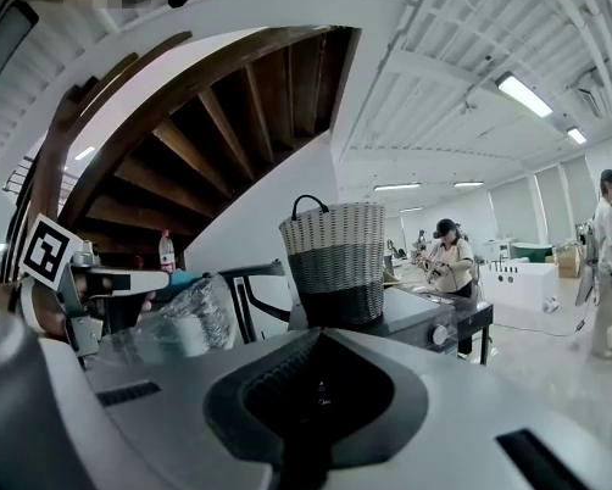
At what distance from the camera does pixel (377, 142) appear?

About 250 cm.

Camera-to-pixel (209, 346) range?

About 60 cm.

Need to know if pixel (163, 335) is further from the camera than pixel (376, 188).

Nope.

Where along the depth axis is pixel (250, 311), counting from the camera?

About 135 cm.

